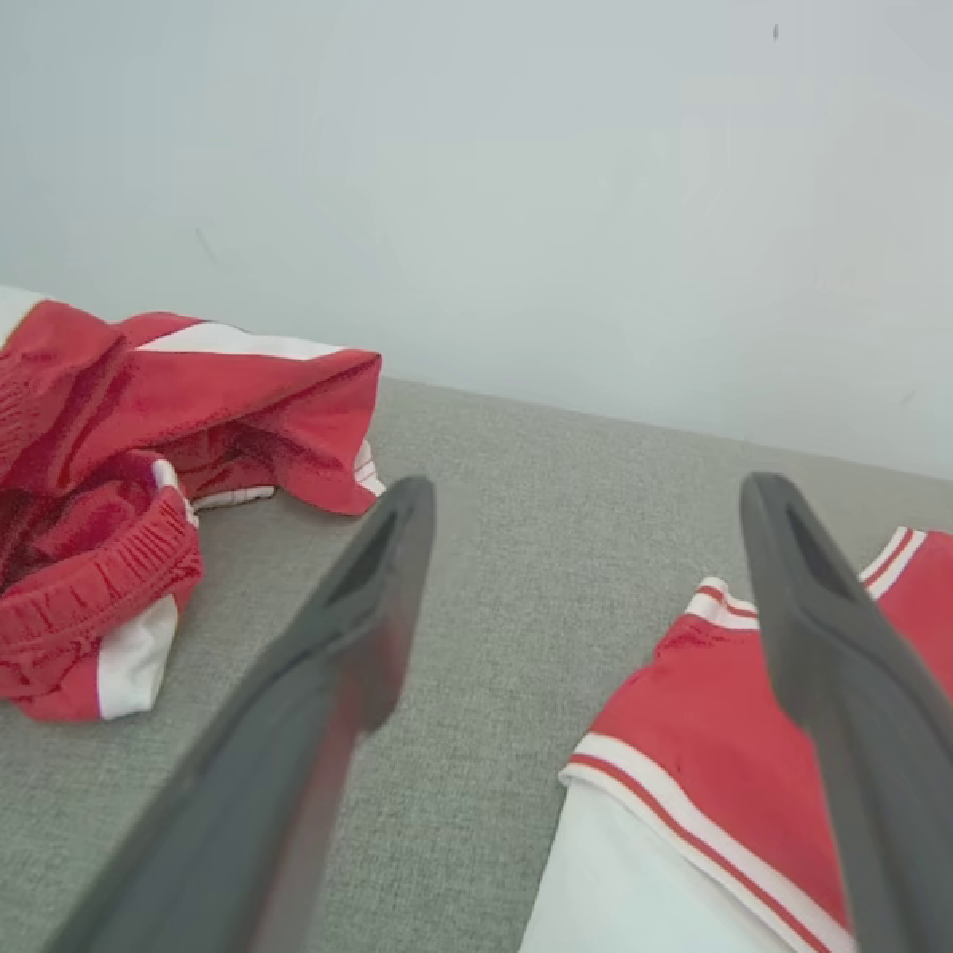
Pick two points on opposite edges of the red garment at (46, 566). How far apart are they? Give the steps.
Physical span ≈ 12.5 cm
Edges: (24, 709), (86, 314)
Span in the image = √((86 - 24)² + (709 - 314)²) = 400 px
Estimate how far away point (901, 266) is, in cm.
58.6
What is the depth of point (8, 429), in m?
0.21
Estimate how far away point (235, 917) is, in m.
0.06
